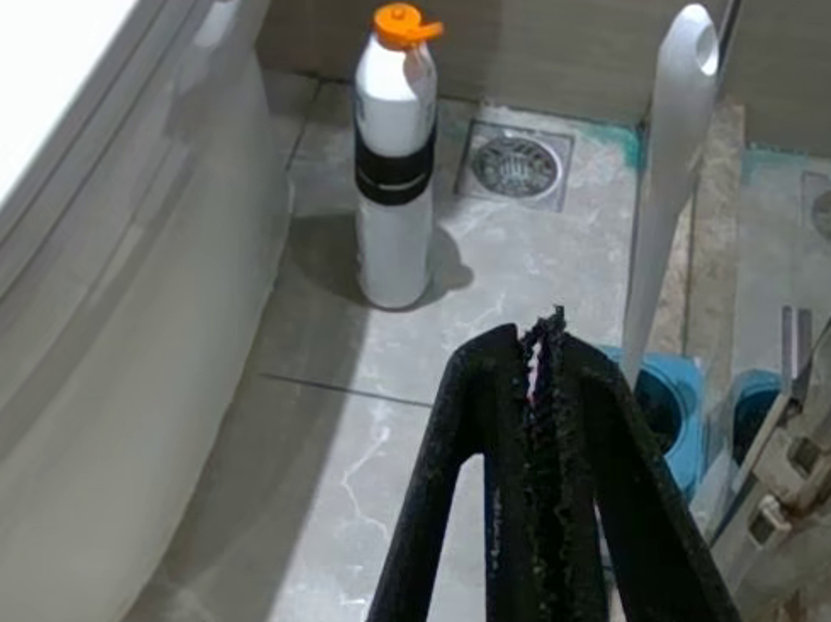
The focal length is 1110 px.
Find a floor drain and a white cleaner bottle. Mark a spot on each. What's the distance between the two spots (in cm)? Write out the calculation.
Floor drain: at (517, 167), depth ≈ 100.7 cm
White cleaner bottle: at (395, 73), depth ≈ 73.2 cm
Difference across the image ≈ 11.0 cm
Depth difference = 100.7 − 73.2 = 27.5 cm
Straight-line distance = √(difference across the image² + depth difference²) = √(11.0² + 27.5²) = 29.6 cm
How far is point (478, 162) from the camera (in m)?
1.005
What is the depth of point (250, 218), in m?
0.856
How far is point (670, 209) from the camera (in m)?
0.523
